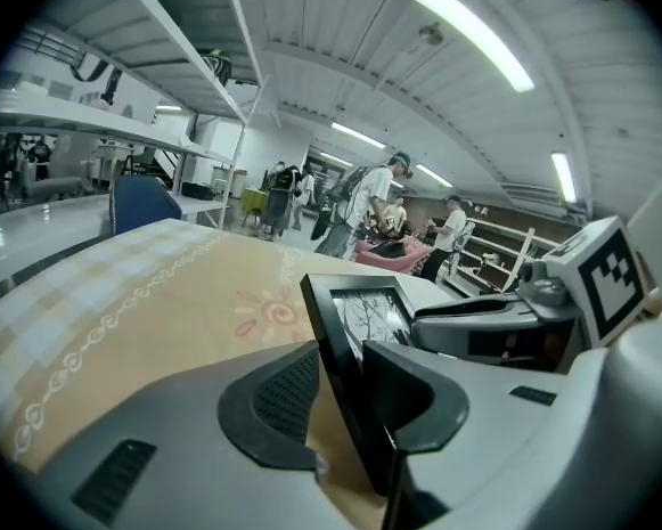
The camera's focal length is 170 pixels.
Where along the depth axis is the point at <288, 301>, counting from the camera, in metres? 0.22 m
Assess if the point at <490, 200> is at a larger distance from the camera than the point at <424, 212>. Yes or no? No
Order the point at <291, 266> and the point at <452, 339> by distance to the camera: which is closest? The point at <452, 339>
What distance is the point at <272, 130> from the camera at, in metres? 4.24 m
